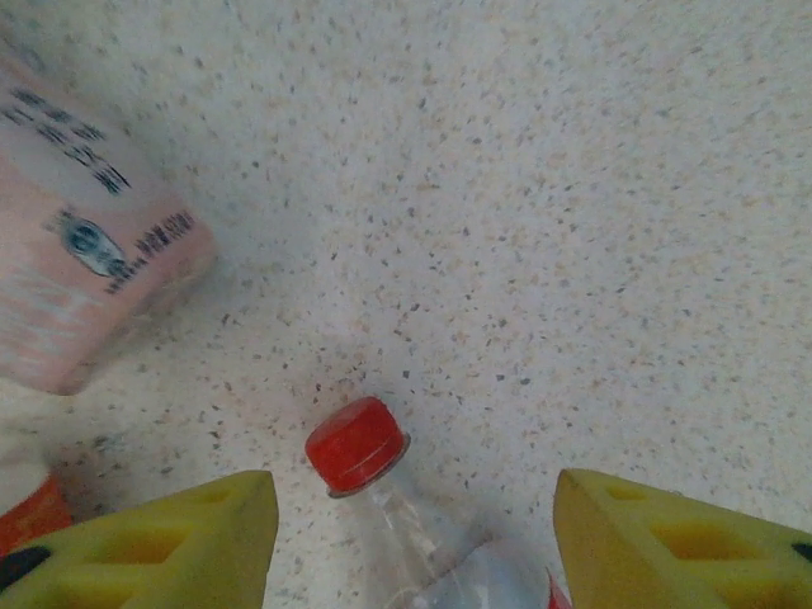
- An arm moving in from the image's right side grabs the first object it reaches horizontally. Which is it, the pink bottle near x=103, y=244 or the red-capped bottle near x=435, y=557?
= the red-capped bottle
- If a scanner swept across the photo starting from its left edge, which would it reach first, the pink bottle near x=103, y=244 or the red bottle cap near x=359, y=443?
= the pink bottle
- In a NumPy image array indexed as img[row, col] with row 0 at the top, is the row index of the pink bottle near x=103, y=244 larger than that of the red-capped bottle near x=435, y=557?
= no
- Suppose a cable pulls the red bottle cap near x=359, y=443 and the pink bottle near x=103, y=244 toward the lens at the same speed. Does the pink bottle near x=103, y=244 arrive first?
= yes
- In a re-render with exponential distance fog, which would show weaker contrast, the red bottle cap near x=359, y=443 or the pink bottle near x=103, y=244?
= the red bottle cap
